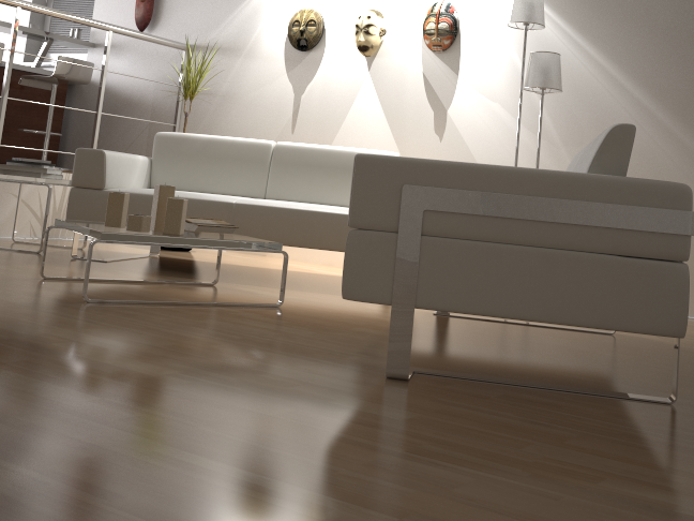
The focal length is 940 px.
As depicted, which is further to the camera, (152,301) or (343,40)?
(343,40)

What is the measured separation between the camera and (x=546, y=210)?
8.07 feet

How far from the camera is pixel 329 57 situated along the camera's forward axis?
6.35 metres

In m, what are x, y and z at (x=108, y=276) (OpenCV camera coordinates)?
(-1.08, 0.06, 4.41)

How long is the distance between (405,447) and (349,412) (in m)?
0.27

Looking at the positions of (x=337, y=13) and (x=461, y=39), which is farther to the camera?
(x=337, y=13)

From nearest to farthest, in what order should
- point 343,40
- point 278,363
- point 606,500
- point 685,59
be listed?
1. point 606,500
2. point 278,363
3. point 685,59
4. point 343,40

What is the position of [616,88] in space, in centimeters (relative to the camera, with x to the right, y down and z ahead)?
(153, -96, 520)

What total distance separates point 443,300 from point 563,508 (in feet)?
3.17

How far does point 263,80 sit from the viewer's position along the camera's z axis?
667 cm

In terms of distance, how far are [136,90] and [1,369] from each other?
18.0 ft

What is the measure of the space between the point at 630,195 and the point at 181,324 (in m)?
1.51

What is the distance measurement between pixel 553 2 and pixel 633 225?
3.34m

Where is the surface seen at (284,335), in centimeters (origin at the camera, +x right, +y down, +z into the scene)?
(-20, 23, 314)

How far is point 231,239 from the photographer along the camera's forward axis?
374 cm

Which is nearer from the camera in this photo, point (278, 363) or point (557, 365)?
point (278, 363)

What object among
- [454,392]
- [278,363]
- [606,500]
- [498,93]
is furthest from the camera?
[498,93]

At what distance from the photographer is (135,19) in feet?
24.1

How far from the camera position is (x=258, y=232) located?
477 centimetres

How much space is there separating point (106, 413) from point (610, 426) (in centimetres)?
111

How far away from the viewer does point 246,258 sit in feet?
20.4

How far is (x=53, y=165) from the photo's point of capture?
5.40 meters

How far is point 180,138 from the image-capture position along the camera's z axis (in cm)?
553
